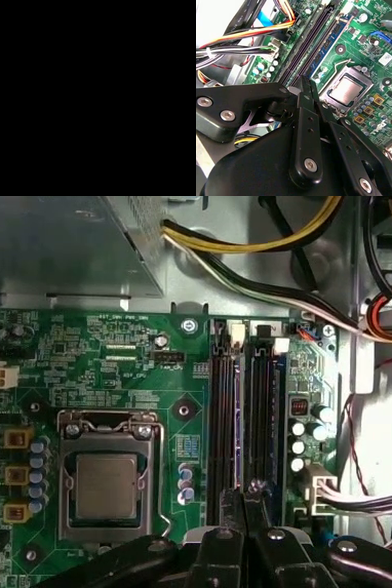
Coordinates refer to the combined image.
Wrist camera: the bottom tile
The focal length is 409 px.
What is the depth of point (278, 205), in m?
0.224
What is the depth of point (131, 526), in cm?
20.3
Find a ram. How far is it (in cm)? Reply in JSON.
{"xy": [277, 414], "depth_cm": 19.9}
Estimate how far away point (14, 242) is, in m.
0.104
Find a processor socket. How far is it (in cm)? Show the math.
Position in the image: (107, 489)
Endpoints: (106, 454), (106, 520)
Size in the image = 520 - 454 = 66 px
Real size: about 3.3 cm
Depth = focal length * real size / size in the image = 409 * 3.3 / 66 = 20.4 cm
